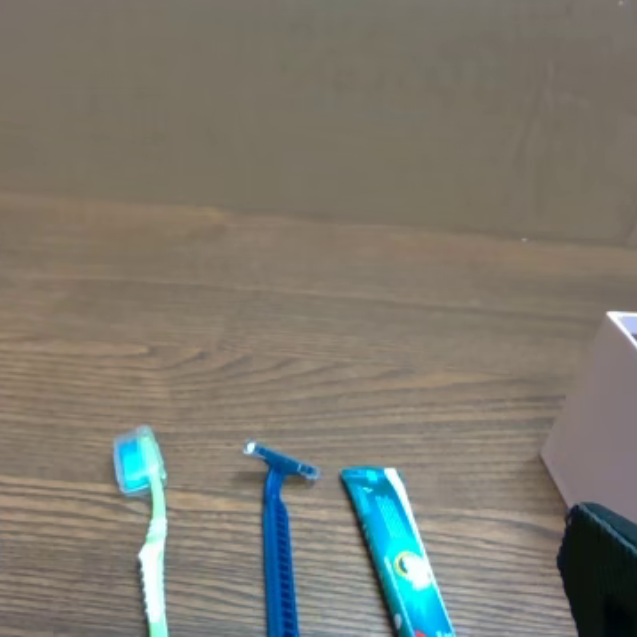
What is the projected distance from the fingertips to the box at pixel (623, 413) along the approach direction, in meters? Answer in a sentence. For the fingertips to be even with the box at pixel (623, 413), the arm must advance 0.164 m.
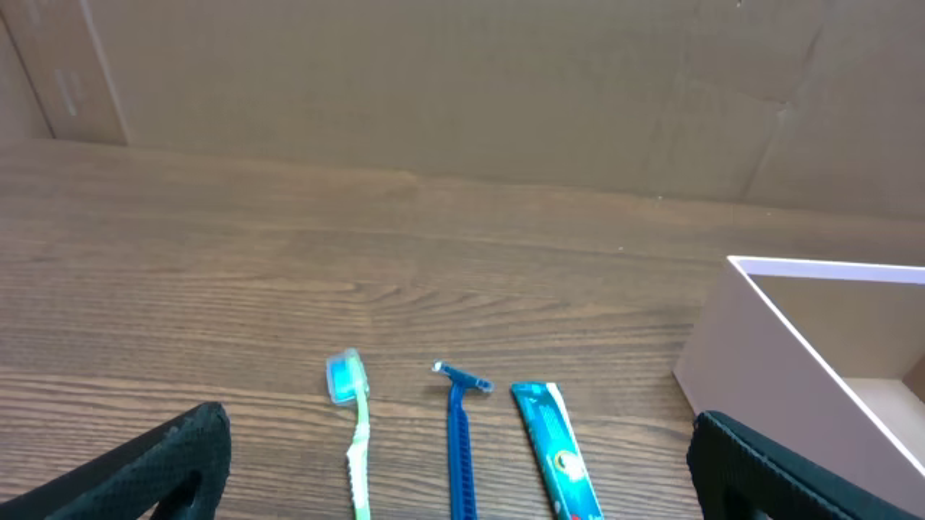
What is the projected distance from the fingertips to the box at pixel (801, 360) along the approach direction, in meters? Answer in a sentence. For the fingertips to be even with the box at pixel (801, 360), the arm must advance 0.119 m.
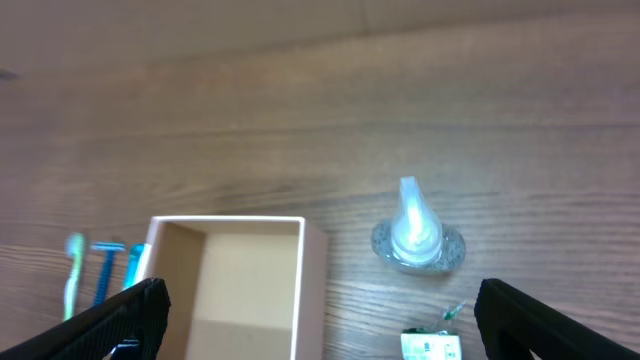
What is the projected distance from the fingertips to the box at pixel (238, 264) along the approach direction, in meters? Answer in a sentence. For the fingertips to be even with the box at pixel (238, 264), the arm must advance 0.279 m.
